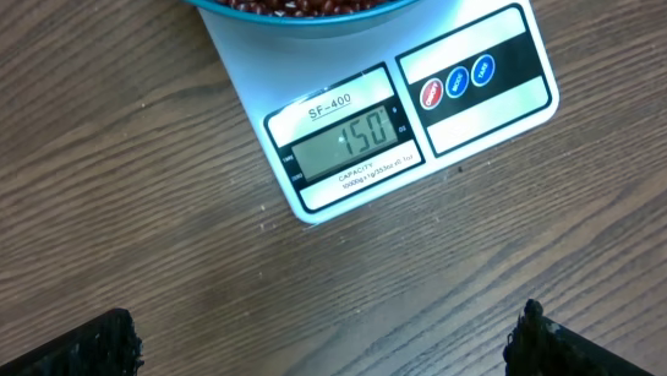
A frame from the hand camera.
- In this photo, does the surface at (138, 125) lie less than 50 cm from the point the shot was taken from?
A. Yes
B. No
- A. Yes
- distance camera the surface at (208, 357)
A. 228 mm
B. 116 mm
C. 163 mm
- A. 228 mm
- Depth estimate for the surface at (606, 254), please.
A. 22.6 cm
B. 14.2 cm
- A. 22.6 cm
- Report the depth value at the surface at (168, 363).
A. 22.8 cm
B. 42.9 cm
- A. 22.8 cm
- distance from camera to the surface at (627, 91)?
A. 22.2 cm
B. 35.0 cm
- A. 22.2 cm
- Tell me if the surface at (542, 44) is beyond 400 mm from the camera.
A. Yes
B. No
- B. No
